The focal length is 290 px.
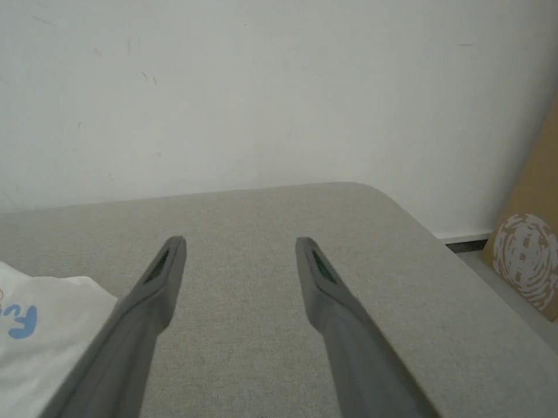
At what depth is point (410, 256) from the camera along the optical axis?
1.122 feet

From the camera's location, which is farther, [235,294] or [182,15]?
[182,15]

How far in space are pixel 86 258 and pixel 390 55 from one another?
25.20 inches

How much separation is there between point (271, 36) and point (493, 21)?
43.7 cm

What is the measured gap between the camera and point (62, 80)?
48.6cm

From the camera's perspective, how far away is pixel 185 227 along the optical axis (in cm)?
40.1

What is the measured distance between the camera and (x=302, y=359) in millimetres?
243

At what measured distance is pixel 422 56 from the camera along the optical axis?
597 millimetres

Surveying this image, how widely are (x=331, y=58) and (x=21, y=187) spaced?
2.389ft

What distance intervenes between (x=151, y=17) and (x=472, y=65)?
2.095 feet

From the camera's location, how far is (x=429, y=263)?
0.334 m

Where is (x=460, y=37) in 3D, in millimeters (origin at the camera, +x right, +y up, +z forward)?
(353, 336, 588)

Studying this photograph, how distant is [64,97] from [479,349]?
0.715 metres

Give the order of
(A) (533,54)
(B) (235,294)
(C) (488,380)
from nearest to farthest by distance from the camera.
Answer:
(C) (488,380)
(B) (235,294)
(A) (533,54)

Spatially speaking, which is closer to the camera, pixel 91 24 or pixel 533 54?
pixel 91 24

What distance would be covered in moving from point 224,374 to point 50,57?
602mm

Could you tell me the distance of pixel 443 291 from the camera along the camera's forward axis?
0.301 m

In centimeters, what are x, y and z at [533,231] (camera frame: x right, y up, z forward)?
(59.9, -5.3, 73.0)

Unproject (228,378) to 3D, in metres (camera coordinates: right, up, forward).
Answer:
(-0.041, -0.138, 0.228)

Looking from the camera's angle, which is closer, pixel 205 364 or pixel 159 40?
pixel 205 364

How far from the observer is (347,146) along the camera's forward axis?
67.5 centimetres

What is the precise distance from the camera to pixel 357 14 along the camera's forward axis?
1.750ft

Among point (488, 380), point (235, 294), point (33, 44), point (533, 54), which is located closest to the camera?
point (488, 380)
